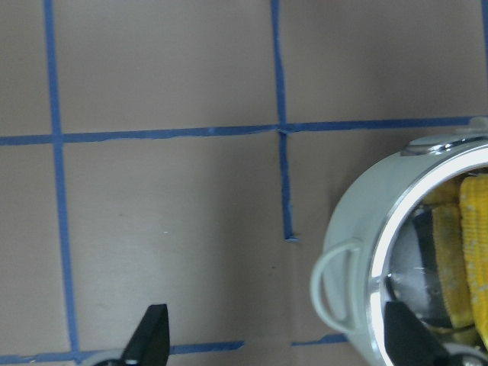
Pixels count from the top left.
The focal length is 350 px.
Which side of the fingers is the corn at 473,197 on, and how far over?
0.191 meters right

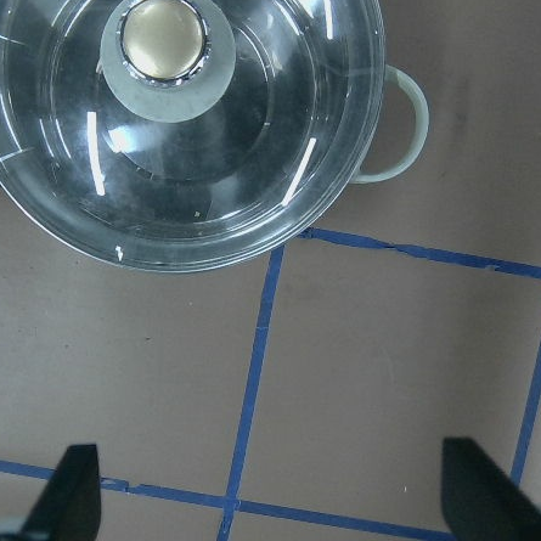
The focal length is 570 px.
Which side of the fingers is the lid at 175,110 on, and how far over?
0.037 meters left

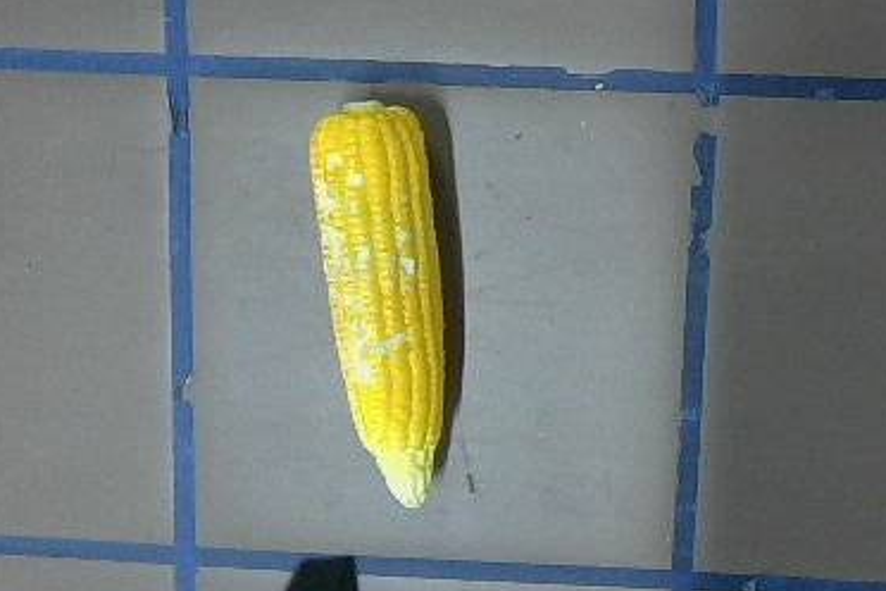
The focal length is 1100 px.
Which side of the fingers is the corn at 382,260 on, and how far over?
0.106 meters left

